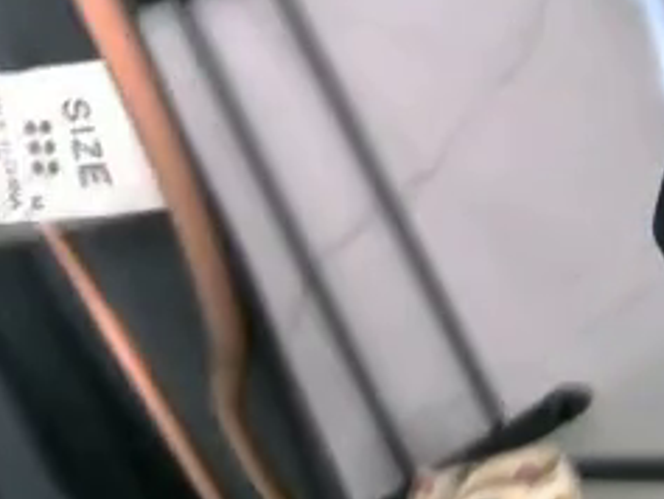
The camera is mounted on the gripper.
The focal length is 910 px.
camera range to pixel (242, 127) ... 114 cm
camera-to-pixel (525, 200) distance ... 126 cm
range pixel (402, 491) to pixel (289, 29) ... 60 cm
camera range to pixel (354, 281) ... 115 cm
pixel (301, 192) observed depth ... 115 cm
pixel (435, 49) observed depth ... 127 cm
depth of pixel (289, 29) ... 120 cm
